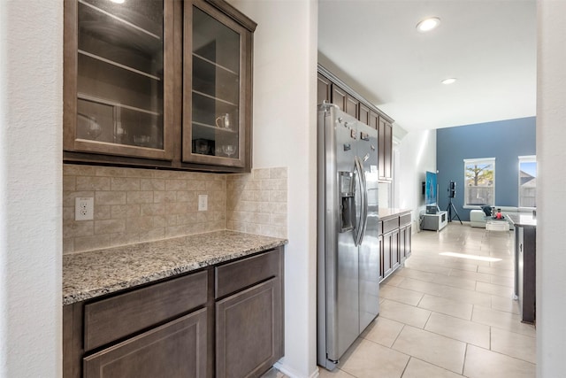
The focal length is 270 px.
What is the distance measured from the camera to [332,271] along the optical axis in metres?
1.82

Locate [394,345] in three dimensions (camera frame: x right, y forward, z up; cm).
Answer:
(88, 211, -123)

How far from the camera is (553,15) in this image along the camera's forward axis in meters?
0.94

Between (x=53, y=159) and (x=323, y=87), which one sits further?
(x=323, y=87)

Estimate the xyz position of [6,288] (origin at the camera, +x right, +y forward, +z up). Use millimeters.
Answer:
(-649, 632, -233)

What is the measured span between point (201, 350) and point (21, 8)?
4.59 feet

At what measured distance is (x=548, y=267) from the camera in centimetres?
96

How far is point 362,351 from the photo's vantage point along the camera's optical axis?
2.05 meters

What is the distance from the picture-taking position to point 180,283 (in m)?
1.22

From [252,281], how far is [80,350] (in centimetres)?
82

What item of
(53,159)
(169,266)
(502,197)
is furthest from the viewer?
(502,197)

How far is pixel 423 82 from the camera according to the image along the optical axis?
3.69 metres

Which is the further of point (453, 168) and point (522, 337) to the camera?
point (453, 168)

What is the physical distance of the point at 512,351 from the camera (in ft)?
6.70

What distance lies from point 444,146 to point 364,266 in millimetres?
9711

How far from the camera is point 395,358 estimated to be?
1960mm

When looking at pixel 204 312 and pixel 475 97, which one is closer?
pixel 204 312

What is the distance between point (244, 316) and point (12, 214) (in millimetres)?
1171

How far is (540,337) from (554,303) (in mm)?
147

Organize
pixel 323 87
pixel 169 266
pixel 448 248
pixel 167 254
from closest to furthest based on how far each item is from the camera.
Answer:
pixel 169 266 → pixel 167 254 → pixel 323 87 → pixel 448 248

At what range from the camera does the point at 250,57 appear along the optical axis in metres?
1.94

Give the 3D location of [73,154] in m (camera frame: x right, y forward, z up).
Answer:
(-0.91, 1.17, 0.15)

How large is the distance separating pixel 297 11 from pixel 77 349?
2063 millimetres
